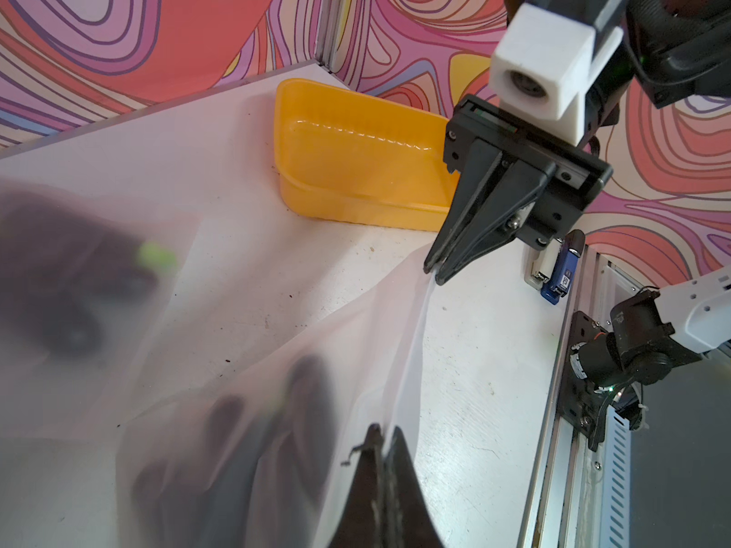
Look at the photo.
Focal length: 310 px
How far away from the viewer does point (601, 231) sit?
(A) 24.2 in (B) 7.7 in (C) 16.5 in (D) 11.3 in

(A) 24.2 in

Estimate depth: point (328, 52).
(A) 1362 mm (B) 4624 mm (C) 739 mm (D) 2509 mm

(C) 739 mm

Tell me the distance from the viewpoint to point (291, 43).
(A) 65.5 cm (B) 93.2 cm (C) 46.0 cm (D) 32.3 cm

(A) 65.5 cm

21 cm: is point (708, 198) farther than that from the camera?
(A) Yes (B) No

(A) Yes

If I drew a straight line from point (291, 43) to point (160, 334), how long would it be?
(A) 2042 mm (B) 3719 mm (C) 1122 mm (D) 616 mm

(D) 616 mm

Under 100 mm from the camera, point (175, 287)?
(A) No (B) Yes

(A) No

